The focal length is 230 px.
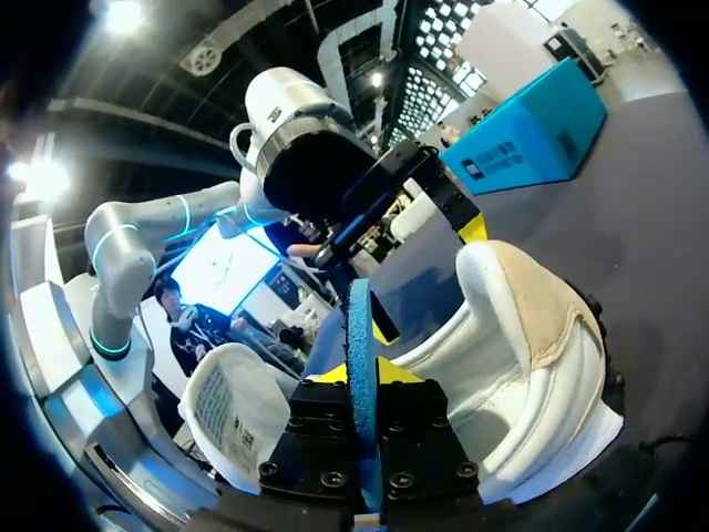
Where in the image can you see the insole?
(357, 316)

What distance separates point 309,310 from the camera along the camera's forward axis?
4.29 meters

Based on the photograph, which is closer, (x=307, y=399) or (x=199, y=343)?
(x=307, y=399)

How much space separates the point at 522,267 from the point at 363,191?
0.13 metres

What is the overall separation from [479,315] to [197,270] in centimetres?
211.6

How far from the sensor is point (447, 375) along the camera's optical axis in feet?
0.39

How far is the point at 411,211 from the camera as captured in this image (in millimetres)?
1522

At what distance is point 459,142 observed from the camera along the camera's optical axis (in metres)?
0.42

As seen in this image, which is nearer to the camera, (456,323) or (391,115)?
(456,323)

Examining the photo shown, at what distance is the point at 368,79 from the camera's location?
17.378ft

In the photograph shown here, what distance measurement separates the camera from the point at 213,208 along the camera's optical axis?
0.50m

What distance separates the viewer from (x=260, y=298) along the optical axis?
154.98 inches

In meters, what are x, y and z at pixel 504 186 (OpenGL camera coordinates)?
(0.281, 0.179, -0.406)

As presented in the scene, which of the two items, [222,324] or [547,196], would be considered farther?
[222,324]

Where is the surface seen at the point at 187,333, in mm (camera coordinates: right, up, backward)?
(-1275, -423, -1224)

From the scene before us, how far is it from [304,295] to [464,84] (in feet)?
24.11

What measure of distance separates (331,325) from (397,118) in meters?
7.94

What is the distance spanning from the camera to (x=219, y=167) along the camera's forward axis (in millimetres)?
4496
